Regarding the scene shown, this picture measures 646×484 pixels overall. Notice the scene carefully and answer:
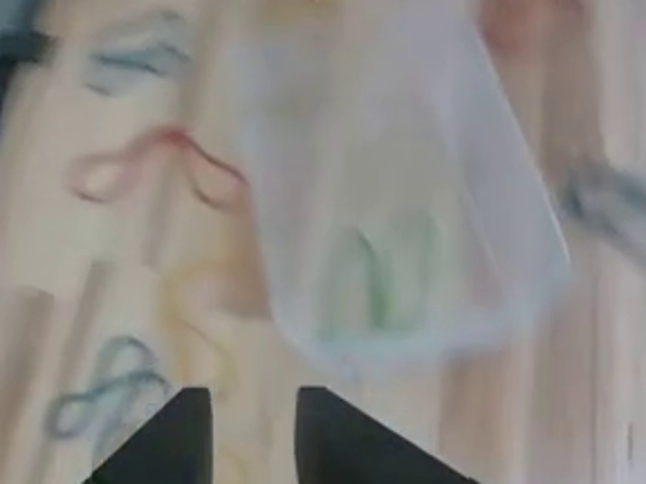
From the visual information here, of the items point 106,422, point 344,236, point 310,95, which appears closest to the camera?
point 106,422

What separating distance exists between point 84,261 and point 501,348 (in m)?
0.25

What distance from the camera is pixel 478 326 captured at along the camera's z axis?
1.382 feet

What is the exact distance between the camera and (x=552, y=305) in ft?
1.40

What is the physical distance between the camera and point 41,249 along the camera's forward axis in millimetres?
456

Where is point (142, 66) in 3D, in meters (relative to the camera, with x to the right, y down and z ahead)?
(-0.131, -0.127, 0.521)

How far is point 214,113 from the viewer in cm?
49.8

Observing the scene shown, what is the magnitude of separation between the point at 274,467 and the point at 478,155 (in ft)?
0.74

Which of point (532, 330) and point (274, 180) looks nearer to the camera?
point (532, 330)

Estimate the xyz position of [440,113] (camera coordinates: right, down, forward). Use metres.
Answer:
(0.071, -0.080, 0.487)

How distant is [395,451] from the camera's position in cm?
8.5

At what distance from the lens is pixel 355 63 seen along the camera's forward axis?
509 millimetres

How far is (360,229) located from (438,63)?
132 mm

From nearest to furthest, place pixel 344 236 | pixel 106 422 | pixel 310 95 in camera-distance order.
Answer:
pixel 106 422 → pixel 344 236 → pixel 310 95

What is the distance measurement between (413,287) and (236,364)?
11.0cm

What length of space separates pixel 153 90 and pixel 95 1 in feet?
0.35

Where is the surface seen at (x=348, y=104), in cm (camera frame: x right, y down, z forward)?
(1.5, -9.0, 49.5)

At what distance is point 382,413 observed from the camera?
0.40 metres

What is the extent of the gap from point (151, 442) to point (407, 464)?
28 mm

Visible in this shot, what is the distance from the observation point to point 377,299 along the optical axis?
431 millimetres

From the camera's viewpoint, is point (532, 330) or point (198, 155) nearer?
point (532, 330)

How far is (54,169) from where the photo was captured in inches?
19.10

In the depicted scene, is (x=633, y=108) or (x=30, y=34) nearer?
(x=633, y=108)
